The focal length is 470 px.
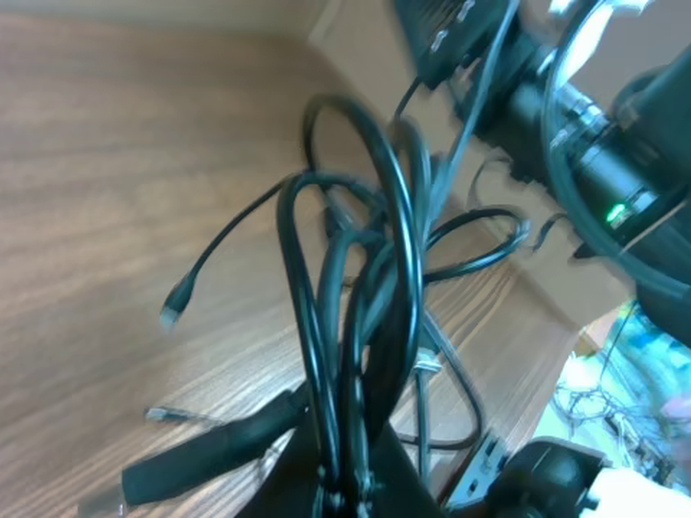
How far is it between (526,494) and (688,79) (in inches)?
11.17

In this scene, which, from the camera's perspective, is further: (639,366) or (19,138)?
(639,366)

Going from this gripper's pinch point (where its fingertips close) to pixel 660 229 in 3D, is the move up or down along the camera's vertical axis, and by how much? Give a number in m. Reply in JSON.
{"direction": "up", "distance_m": 0.050}

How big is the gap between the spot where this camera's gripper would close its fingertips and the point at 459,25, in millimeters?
251

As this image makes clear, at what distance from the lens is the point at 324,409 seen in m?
0.084

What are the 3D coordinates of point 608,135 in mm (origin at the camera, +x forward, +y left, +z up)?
(272, -155, 72)

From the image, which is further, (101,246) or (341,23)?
(341,23)

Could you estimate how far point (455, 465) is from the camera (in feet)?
1.641

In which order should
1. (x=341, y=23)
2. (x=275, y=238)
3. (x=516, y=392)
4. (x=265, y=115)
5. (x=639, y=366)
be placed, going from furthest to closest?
(x=639, y=366)
(x=341, y=23)
(x=265, y=115)
(x=516, y=392)
(x=275, y=238)

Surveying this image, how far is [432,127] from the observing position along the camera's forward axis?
0.891 meters

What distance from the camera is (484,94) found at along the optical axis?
0.275 meters

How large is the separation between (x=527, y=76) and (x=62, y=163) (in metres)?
0.439

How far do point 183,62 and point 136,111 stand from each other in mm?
161

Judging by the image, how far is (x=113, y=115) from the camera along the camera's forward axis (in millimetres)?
549

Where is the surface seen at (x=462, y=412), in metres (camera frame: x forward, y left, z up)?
(0.557, -0.141, -0.184)

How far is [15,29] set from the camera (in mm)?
548

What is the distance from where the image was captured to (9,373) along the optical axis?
13.23 inches

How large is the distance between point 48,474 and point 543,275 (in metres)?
0.775

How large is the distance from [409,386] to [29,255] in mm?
401

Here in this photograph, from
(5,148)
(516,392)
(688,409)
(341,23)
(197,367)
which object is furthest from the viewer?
(688,409)

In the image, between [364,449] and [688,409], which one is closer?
[364,449]

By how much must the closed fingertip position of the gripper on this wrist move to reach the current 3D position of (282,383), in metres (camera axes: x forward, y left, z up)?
(0.355, 0.060, -0.086)

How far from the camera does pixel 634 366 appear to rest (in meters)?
2.127

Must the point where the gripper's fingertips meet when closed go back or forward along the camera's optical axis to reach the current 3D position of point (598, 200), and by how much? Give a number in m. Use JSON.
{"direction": "forward", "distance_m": 0.178}

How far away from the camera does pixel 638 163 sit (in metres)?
0.263

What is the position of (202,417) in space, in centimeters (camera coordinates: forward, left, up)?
(39.0, 12.0, -13.3)

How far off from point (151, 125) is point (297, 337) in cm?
31.8
